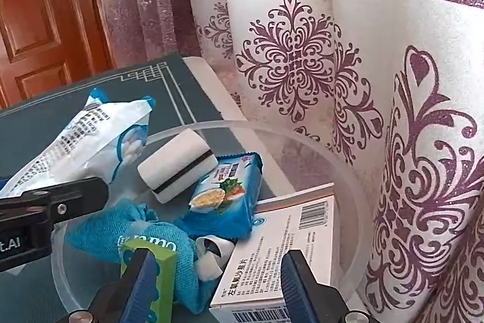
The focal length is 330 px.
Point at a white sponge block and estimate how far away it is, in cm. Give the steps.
Location: (176, 162)
Endpoints: (148, 187), (207, 143)
Apparent span = sqrt((207 - 148)^2 + (187 - 143)^2) = 74 px
Real span: about 5.9 cm
Depth = focal length * real span / apparent span = 330 * 5.9 / 74 = 26.3 cm
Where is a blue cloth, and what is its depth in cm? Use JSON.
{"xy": [163, 241], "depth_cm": 18.0}
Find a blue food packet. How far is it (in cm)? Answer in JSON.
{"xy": [226, 194], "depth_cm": 22.2}
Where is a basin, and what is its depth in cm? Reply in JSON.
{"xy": [348, 236], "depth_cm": 19.4}
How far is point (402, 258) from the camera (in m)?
0.13
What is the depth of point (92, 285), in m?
0.20
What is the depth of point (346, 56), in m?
0.20
